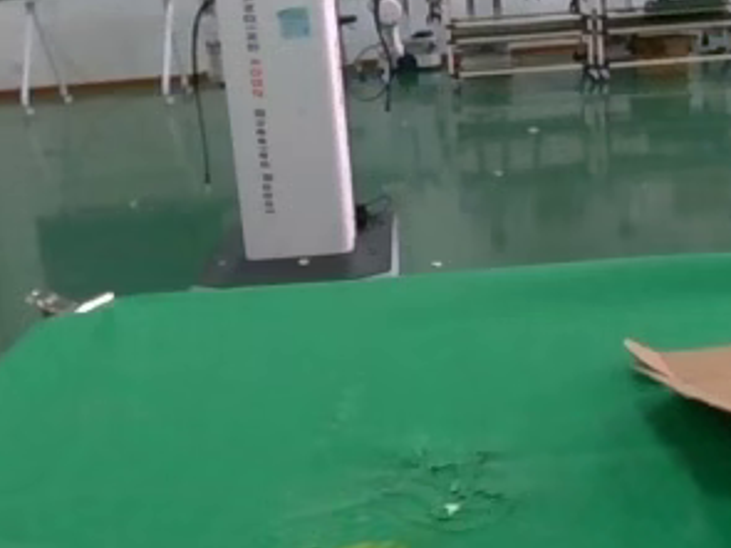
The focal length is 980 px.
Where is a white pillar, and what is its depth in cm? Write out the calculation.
Pixel: (281, 55)
Edges: (225, 75), (340, 63)
Apparent size = sqrt((340 - 225)^2 + (75 - 63)^2) = 116 px
Actual size ≈ 33.1 cm
Depth = focal length * actual size / apparent size = 980 * 33.1 / 116 = 279.6 cm
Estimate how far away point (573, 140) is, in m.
4.53
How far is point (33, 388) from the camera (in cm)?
74.6
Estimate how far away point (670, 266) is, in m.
0.89
